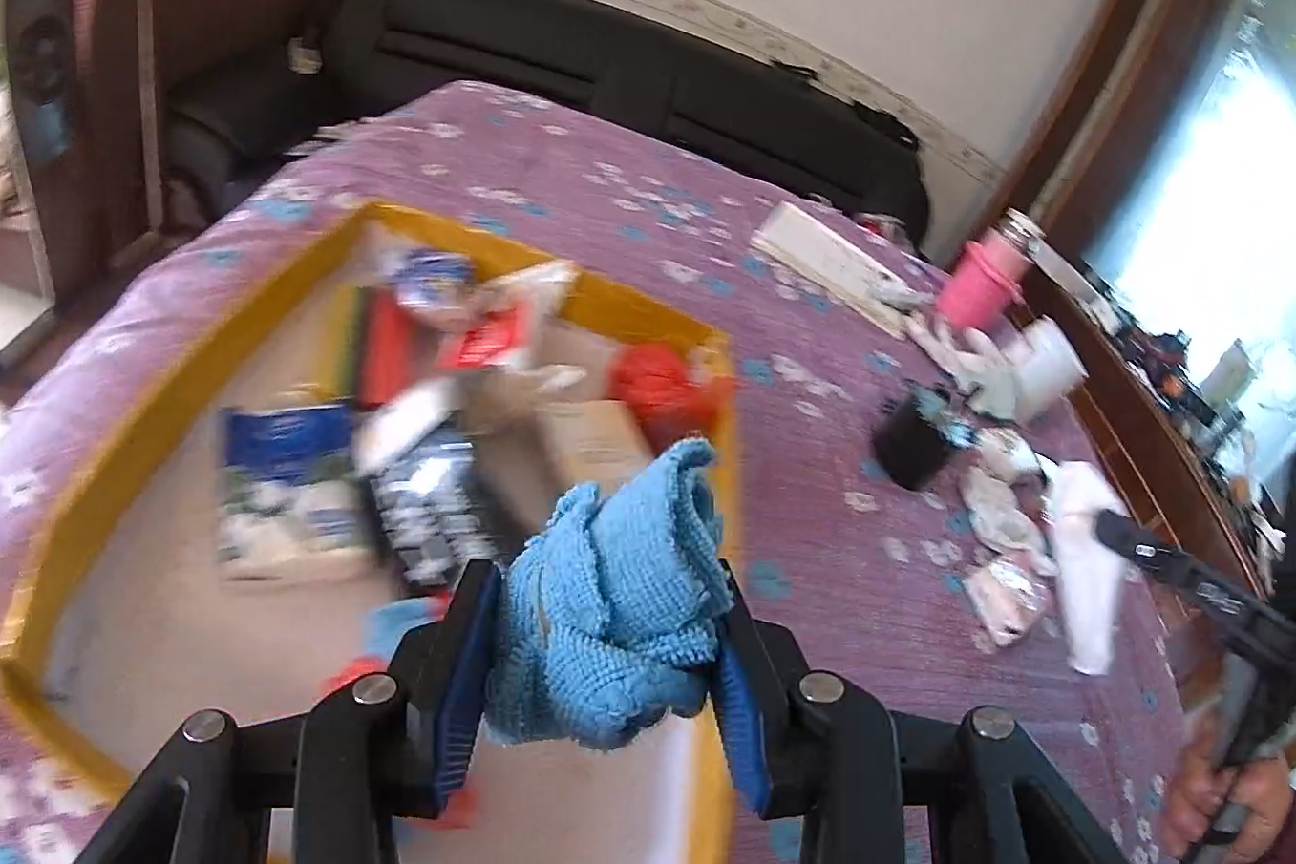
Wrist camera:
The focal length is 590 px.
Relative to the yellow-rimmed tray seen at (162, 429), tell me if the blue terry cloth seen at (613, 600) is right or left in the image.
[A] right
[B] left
A

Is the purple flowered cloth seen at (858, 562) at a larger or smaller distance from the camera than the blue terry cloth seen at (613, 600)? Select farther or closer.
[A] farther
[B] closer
A

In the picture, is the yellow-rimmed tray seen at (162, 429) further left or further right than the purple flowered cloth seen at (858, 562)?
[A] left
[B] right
A

